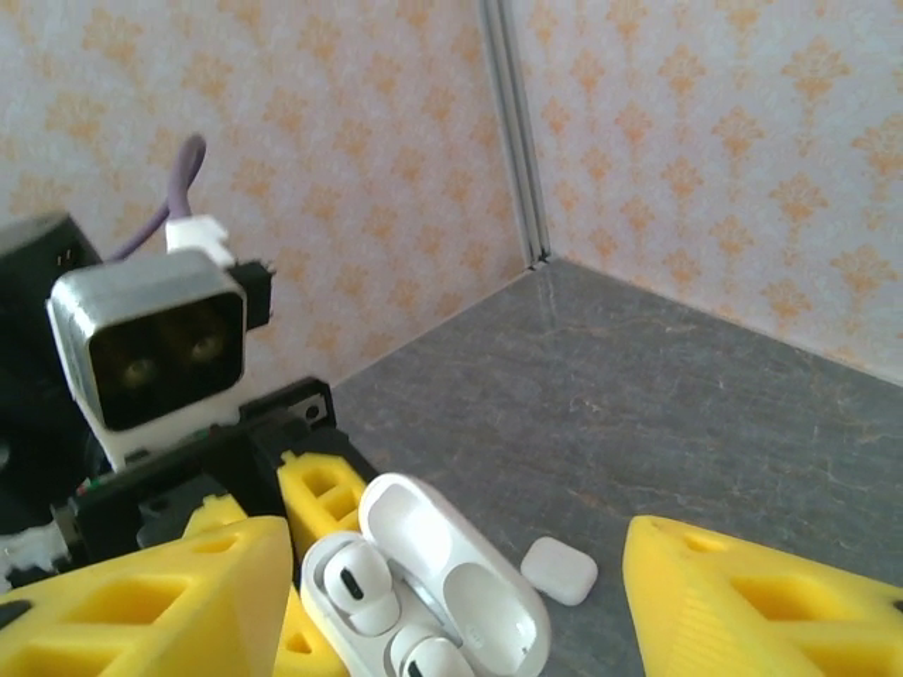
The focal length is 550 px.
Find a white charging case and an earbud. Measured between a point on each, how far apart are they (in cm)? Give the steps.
White charging case: pixel (490, 612), depth ≈ 13.2 cm
Earbud: pixel (356, 574), depth ≈ 13.0 cm
Gap in the image plane ≈ 3.3 cm
Depth gap = 13.2 − 13.0 = 0.2 cm
Straight-line distance = √(gap in the image plane² + depth gap²) = √(3.3² + 0.2²) = 3.3 cm
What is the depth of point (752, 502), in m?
0.477
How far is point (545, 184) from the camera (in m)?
0.903
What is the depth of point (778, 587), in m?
0.070
